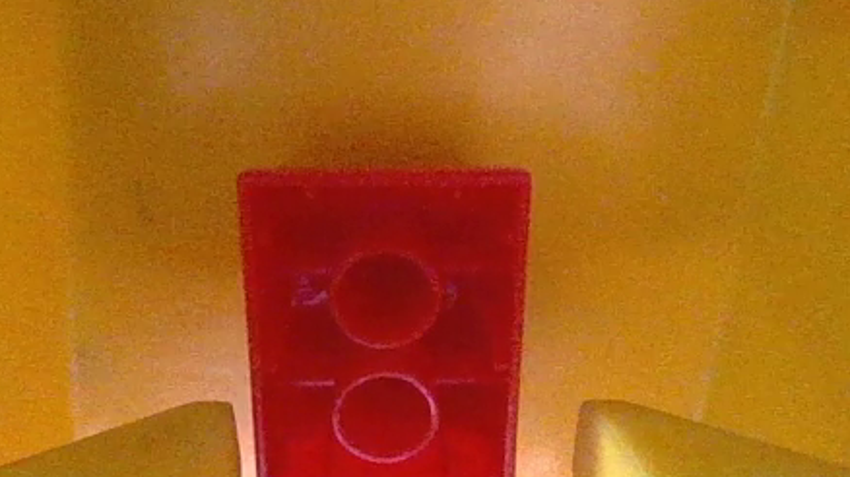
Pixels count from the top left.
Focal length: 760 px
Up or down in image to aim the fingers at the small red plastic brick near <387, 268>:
Up.
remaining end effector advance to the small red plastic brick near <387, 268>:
8mm.
